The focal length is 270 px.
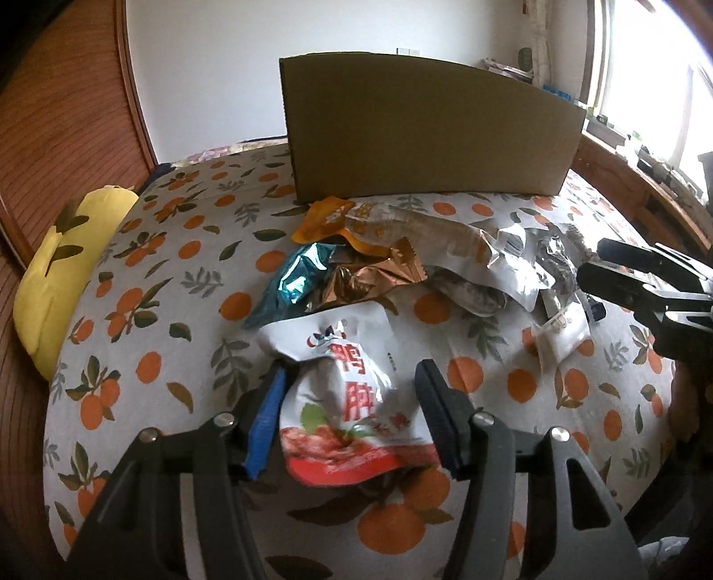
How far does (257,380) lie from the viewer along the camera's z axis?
0.12 metres

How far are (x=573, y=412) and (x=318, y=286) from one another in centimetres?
16.1

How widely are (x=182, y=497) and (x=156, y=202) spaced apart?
11.79 inches

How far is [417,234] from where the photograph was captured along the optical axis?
15.9 centimetres

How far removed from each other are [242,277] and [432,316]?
119 millimetres

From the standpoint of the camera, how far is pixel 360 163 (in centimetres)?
19.6

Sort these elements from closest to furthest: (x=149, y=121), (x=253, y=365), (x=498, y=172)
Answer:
(x=253, y=365)
(x=498, y=172)
(x=149, y=121)

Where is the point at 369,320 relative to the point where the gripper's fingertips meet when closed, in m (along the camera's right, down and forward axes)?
(0.007, -0.023, 0.005)

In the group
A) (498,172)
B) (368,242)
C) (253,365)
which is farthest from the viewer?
(498,172)

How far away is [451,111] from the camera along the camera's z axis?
0.17 m

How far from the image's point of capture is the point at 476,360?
129 mm

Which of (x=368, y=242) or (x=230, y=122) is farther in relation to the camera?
(x=230, y=122)

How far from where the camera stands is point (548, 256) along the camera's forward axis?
15.5 centimetres

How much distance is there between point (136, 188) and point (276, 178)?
2.795 feet

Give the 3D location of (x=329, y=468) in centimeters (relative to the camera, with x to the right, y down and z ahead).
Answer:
(-0.8, 5.6, 7.7)

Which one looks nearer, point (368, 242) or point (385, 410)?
point (385, 410)

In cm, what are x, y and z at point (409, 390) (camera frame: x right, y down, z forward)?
(2.4, 4.2, 11.6)

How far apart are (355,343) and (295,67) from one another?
171 mm

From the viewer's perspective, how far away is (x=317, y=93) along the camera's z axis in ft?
0.47

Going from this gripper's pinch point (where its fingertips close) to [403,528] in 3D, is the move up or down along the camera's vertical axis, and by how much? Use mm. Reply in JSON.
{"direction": "down", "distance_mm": 58}

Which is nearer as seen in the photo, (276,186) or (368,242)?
(368,242)

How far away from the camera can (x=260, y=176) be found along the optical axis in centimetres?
25.8

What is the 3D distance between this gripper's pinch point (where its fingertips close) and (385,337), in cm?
2.2

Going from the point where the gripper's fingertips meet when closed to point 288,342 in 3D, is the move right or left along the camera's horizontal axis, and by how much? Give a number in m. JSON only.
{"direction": "left", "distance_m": 0.029}

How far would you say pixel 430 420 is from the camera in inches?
3.57

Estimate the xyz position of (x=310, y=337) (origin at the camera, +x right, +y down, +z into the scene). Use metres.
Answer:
(-0.020, 0.018, 0.120)

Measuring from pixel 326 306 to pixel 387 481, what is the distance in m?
0.09
